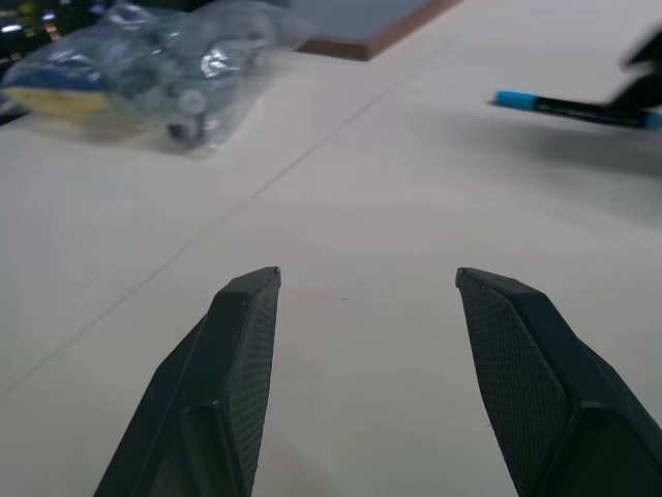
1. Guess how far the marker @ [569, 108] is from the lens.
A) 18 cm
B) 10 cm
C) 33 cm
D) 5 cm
C) 33 cm
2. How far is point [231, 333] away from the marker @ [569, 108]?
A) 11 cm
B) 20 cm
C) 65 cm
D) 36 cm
D) 36 cm
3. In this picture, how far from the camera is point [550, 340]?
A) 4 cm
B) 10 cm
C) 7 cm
C) 7 cm
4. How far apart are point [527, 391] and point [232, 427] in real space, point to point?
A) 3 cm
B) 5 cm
B) 5 cm
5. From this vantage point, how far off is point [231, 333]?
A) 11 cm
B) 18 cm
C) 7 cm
C) 7 cm
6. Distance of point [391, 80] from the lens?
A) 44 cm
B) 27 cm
A) 44 cm
